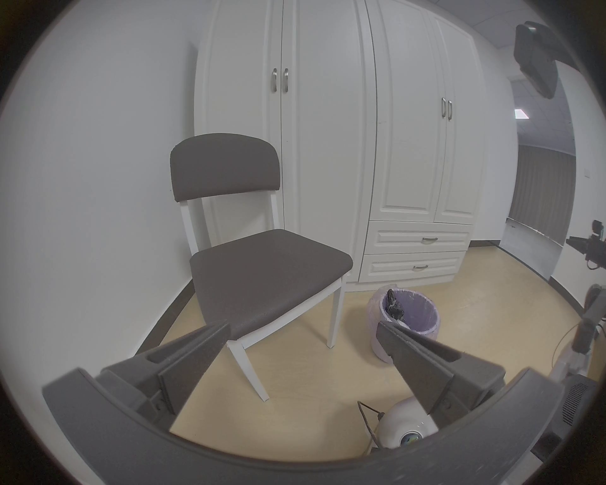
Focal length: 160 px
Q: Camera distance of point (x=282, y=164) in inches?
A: 25.1
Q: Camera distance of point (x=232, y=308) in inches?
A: 10.7
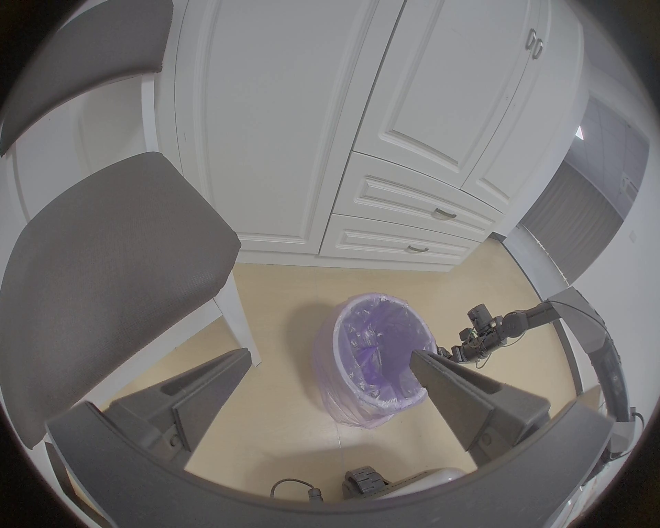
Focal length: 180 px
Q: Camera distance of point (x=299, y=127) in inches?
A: 12.4
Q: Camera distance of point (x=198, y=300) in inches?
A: 4.0
